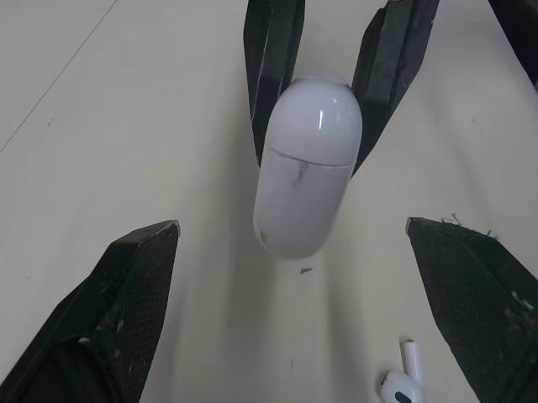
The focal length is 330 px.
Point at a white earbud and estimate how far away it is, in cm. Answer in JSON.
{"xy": [314, 128], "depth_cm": 7.5}
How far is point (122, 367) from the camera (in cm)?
6.2
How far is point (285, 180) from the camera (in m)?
0.08
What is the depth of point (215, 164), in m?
0.22
